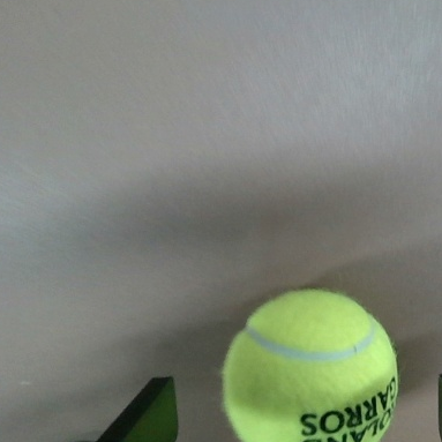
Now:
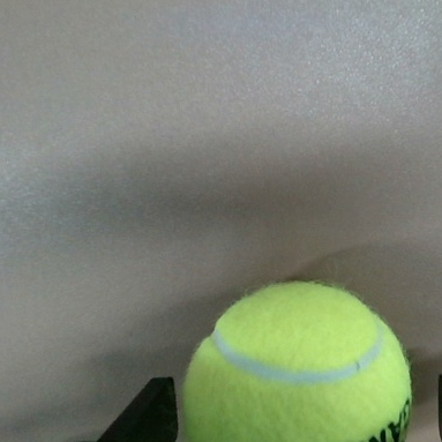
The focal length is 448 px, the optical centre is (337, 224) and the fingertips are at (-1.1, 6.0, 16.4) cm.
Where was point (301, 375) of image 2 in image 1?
[314, 355]
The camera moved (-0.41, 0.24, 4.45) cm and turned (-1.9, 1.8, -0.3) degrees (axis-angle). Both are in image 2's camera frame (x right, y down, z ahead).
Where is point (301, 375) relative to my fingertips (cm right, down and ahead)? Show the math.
Same point in image 1: (314, 355)
Lens distortion: small
Corrected for the turn = (314, 355) rotated by (1.9, -1.8, 0.3) degrees = (299, 339)
Disparity in y = 339 - 375 = -36 px
Pixels from centre = 339 - 224 = 115 px
Depth = (focal length · move down - pixels from centre · move ahead) / disparity = (448 · 0.24 - 115 · 4.45) / (-36) = (107.52 - 511.75) / (-36) = -404.23 / (-36) = 11.2 cm
Right of the camera = (x - centre x) · depth / focal length = (301 - 337) · 11.2 / 448 = -0.9 cm
Down from the camera = (y - centre y) · depth / focal length = (375 - 224) · 11.2 / 448 = 3.8 cm
Offset = (right, down, depth) - fingertips = (-0.9, 3.8, 11.2) - (-1.1, 6.0, 16.4) = (0.2, -2.2, -5.2) cm
Between the fingers? no
